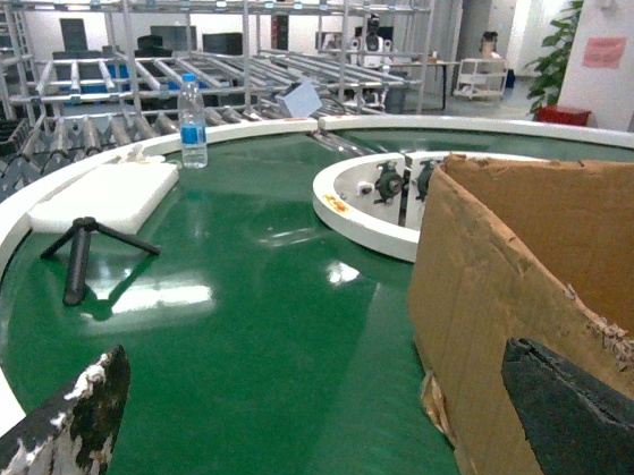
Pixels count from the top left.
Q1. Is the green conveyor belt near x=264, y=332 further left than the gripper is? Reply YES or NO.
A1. YES

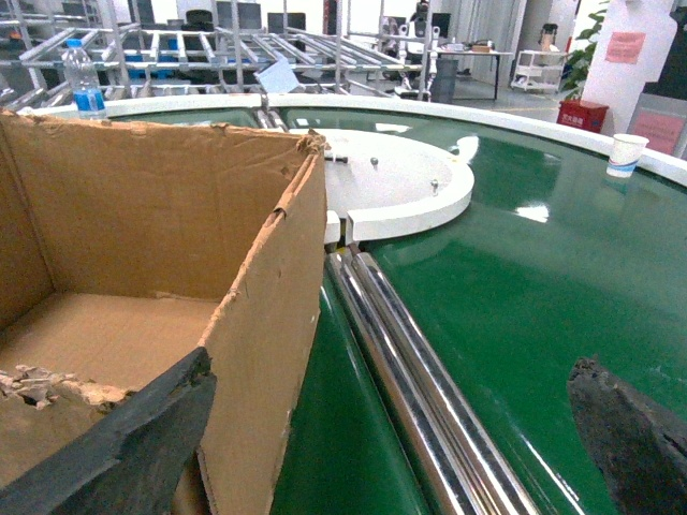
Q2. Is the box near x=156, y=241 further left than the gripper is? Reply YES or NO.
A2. YES

